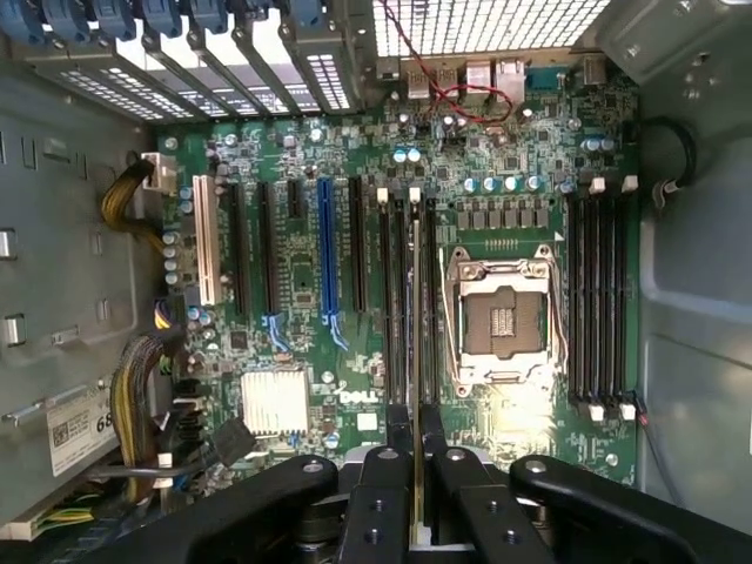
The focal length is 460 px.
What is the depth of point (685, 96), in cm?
25.0
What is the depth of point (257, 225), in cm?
31.7
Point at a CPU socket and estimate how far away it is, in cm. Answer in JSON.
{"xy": [502, 319], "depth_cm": 31.1}
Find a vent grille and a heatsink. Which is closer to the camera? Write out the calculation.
Vent grille: pixel (481, 25), depth ≈ 23.2 cm
Heatsink: pixel (277, 398), depth ≈ 31.8 cm
Comparison: 23.2 < 31.8
Closer: vent grille
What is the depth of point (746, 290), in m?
0.210
